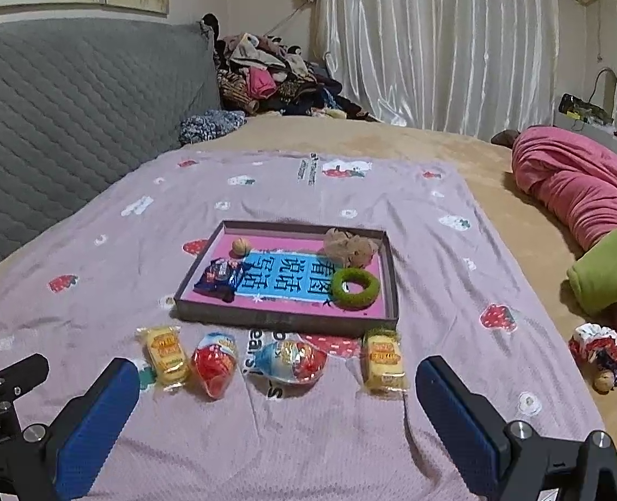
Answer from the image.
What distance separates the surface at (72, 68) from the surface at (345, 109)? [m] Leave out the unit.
1.837

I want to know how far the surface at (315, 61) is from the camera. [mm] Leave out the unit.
2418

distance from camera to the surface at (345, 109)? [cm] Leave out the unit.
220.1

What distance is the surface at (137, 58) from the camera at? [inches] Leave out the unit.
39.2

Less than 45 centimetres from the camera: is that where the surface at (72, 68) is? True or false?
false

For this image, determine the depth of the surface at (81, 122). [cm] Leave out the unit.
75.7

